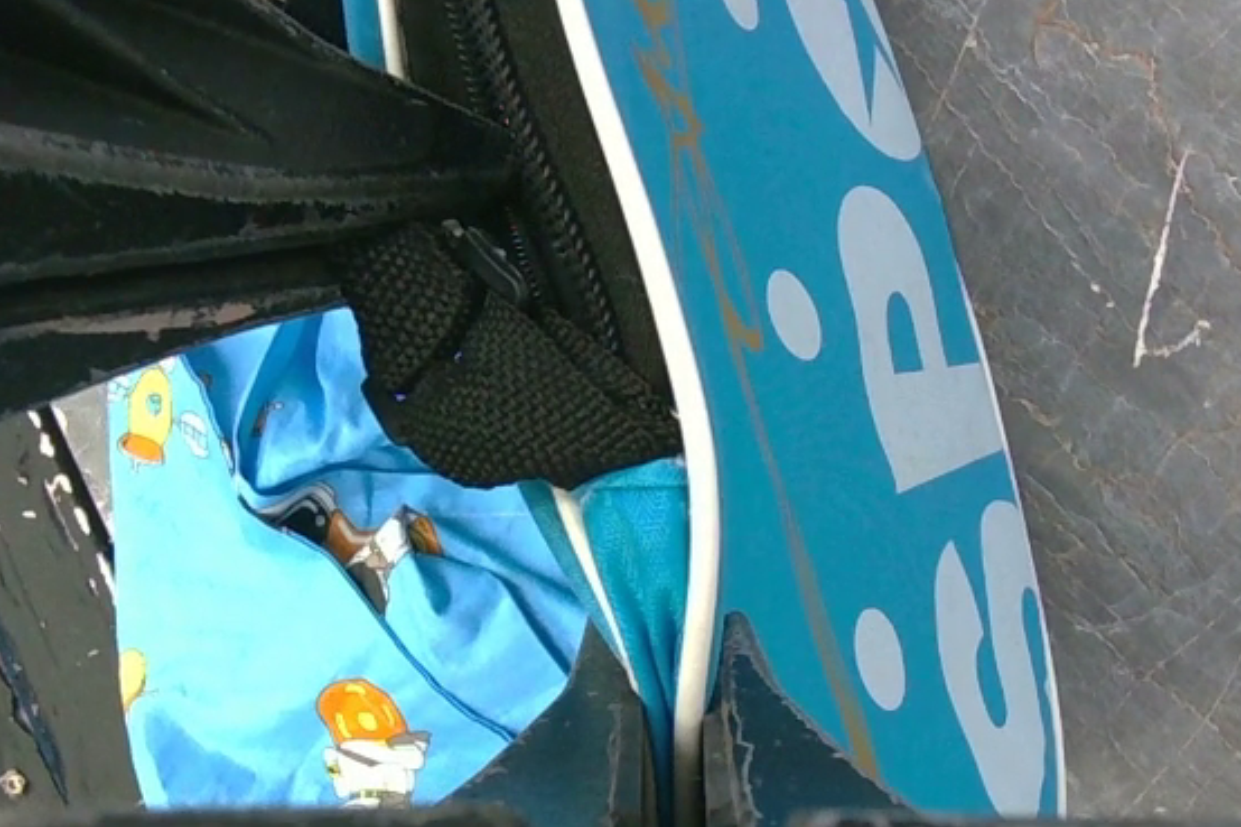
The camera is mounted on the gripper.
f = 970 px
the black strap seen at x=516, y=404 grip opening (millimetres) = 22
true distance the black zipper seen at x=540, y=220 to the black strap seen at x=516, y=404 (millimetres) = 20
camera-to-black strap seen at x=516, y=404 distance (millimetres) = 106
